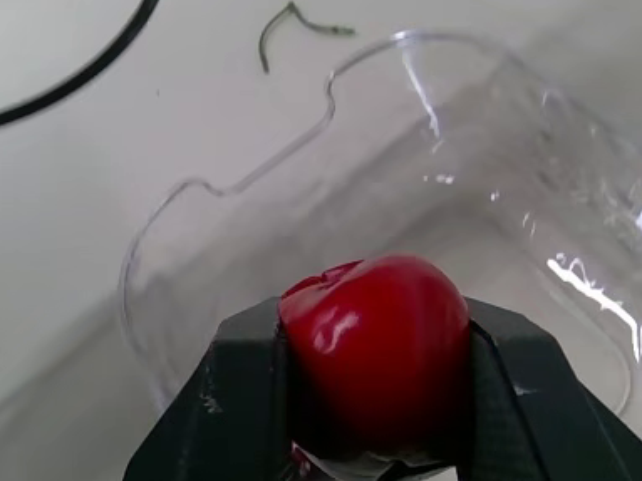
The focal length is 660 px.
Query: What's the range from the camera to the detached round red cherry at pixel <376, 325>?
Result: 3.0in
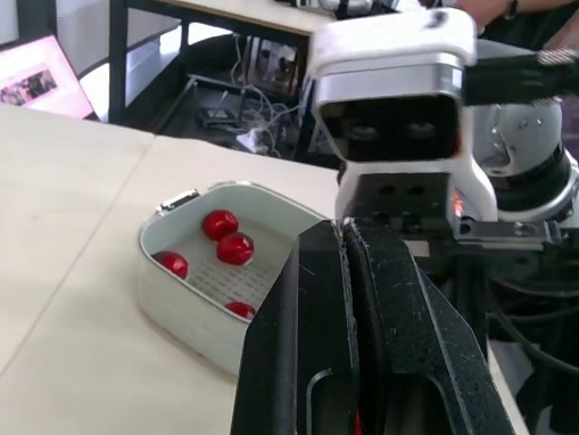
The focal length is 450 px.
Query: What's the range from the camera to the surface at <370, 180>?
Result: 6.2in
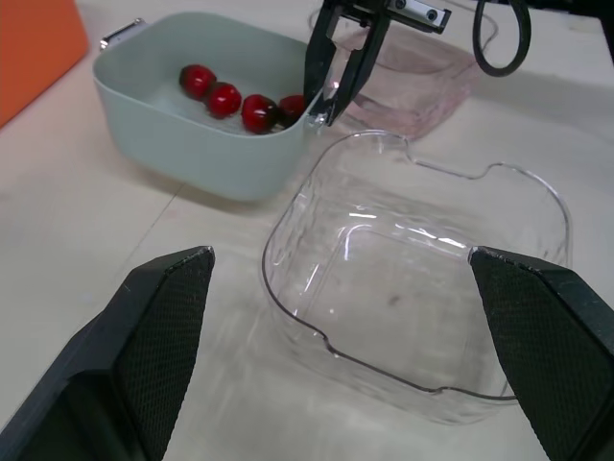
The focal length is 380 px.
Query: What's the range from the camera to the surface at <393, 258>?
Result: 10.9in
